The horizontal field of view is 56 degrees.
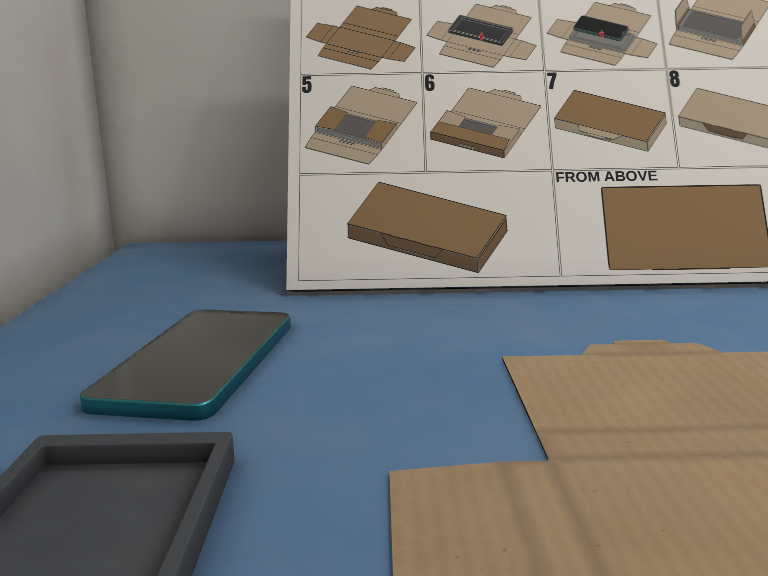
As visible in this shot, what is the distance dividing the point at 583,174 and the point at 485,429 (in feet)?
1.001

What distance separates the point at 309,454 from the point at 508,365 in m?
0.140

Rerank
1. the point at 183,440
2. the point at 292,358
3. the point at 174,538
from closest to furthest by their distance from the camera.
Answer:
1. the point at 174,538
2. the point at 183,440
3. the point at 292,358

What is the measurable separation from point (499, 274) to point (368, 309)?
0.357 ft

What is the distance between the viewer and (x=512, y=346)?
1.462 feet

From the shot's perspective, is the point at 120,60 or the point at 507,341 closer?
the point at 507,341

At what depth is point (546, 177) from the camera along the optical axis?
1.894ft

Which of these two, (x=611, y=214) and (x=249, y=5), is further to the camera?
(x=249, y=5)

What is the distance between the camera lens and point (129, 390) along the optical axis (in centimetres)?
36.9

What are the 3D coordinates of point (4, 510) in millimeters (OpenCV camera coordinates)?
(-143, 84, 273)

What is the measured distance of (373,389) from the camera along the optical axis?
1.269ft

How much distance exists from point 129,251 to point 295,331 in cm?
31.2

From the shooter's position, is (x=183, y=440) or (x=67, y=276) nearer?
(x=183, y=440)

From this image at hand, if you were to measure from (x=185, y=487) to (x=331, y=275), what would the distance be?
286mm

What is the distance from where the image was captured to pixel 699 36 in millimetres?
608

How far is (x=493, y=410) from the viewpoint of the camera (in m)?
0.360

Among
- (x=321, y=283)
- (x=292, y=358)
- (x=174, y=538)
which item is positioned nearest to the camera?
(x=174, y=538)

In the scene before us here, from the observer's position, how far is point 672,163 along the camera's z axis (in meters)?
0.580

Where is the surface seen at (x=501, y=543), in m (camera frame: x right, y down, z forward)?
(0.041, 0.089, 0.254)

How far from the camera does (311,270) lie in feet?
1.833

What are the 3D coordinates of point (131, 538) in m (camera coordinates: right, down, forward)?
(-0.089, 0.088, 0.256)

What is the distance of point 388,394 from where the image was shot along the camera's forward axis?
14.97 inches

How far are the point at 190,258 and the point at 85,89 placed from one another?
0.646 feet
